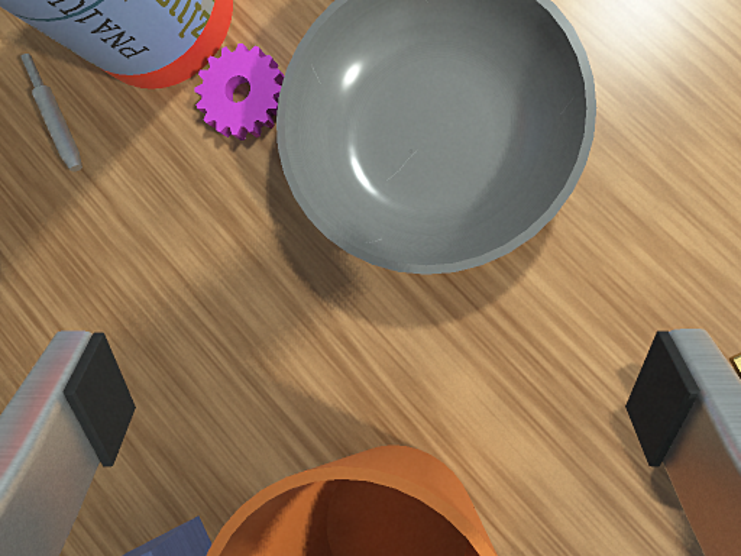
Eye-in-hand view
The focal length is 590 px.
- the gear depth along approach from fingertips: 0.14 meters
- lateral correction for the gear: 0.06 meters to the left
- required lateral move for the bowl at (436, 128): Right
